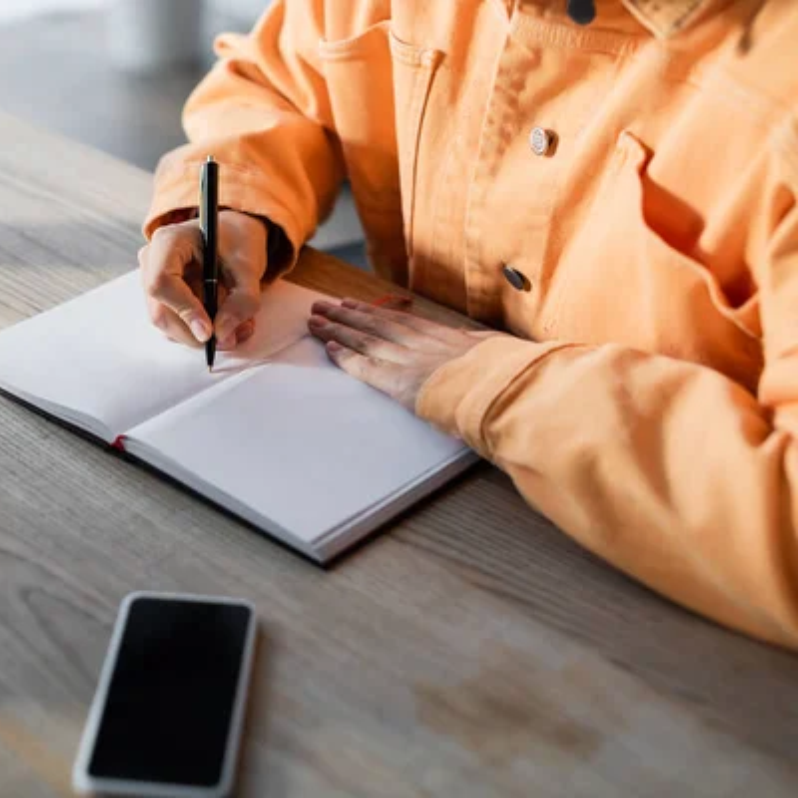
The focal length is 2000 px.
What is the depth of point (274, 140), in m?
1.301
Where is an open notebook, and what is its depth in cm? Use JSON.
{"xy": [228, 411], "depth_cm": 110.2}
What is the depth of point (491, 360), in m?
1.091
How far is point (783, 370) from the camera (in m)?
1.029
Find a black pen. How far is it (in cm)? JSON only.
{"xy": [210, 246], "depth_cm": 117.7}
